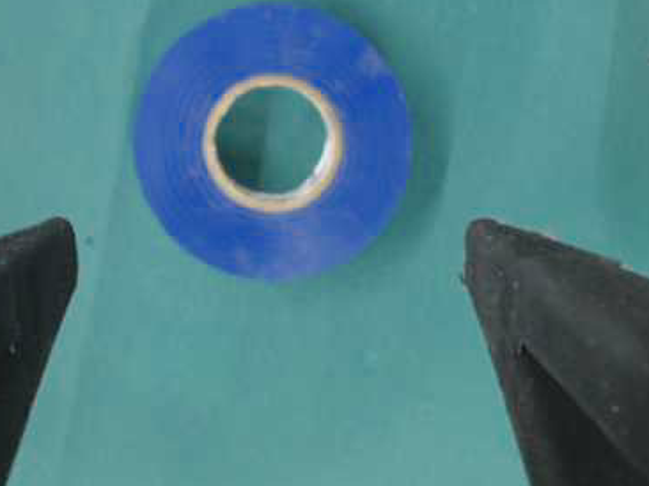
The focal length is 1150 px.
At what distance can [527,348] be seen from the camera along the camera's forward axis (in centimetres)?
12.6

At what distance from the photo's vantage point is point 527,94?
318mm

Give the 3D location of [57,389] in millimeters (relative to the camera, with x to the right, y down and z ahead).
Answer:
(-75, 41, 322)

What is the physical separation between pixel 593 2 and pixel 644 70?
2.4 centimetres

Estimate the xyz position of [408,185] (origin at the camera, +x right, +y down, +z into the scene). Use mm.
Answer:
(23, -16, 320)

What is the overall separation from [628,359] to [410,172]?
22.5cm

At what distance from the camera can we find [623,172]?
0.32m

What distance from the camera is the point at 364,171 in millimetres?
302

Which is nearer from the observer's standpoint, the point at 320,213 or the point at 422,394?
the point at 320,213

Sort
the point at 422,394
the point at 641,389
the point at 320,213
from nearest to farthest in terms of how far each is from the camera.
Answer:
the point at 641,389 < the point at 320,213 < the point at 422,394

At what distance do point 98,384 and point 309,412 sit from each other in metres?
0.06

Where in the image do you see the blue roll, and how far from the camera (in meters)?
(272, 139), 0.311 meters

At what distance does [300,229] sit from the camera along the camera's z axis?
30.4 cm

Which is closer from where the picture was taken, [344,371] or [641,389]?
[641,389]

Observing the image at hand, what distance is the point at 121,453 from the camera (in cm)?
32.7

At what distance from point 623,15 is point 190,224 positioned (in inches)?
5.16

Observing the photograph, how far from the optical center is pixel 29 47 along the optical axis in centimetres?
30.4

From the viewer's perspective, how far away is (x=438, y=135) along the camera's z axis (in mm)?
318
